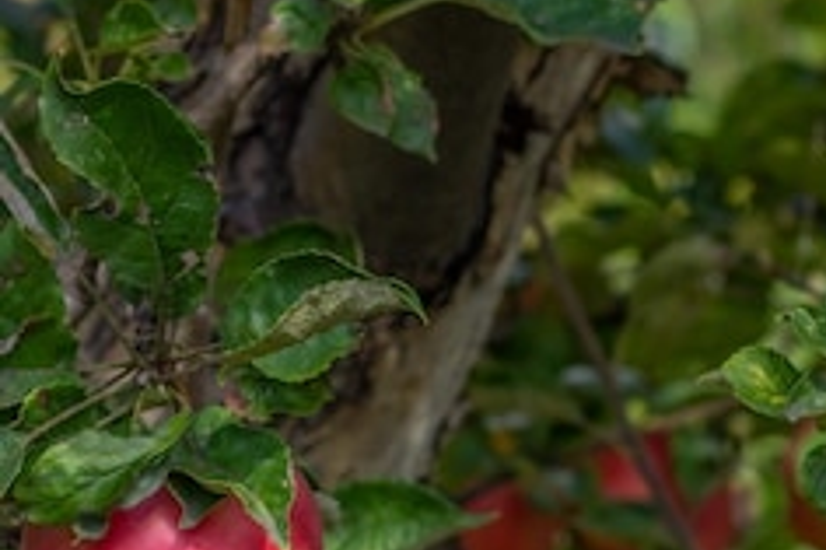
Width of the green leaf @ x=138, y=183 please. 3.5 cm
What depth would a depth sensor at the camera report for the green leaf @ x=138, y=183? 109.5 cm
